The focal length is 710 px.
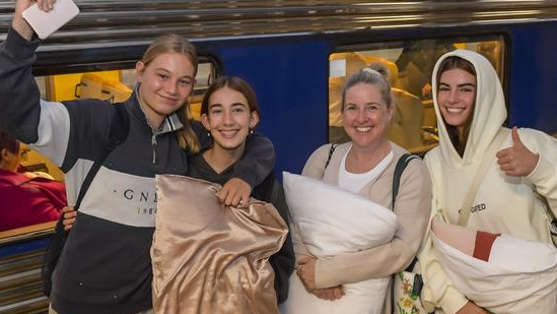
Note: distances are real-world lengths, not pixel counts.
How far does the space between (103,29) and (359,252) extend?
124cm

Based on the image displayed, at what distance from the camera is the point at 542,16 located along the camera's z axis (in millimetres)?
4310

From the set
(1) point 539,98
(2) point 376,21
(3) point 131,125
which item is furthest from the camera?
(1) point 539,98

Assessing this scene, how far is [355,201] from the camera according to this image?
7.17 feet

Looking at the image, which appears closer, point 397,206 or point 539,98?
point 397,206

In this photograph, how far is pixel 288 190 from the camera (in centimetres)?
239

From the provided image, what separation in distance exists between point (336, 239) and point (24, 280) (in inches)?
48.0

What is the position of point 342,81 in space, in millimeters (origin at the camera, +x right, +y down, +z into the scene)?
(331, -389, 3664)

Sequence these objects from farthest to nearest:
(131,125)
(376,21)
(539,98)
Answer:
(539,98), (376,21), (131,125)

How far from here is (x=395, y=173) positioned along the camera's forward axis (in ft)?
7.55

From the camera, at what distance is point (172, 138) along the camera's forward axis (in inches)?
85.5

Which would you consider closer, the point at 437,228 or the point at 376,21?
the point at 437,228

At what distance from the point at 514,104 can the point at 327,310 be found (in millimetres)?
2560

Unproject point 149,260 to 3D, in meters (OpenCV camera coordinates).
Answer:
(-0.38, 0.30, 2.10)

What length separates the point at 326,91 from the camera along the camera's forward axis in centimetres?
338

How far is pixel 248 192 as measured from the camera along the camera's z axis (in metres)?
2.02

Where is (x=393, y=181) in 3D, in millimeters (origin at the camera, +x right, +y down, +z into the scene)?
(373, 79, 2300)

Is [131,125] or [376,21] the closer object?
[131,125]

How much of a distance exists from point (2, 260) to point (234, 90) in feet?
3.75

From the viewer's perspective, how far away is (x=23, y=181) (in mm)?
2910

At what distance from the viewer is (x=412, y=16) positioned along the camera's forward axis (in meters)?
3.60

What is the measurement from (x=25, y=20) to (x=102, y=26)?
0.78 meters

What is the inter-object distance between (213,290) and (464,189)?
952 millimetres
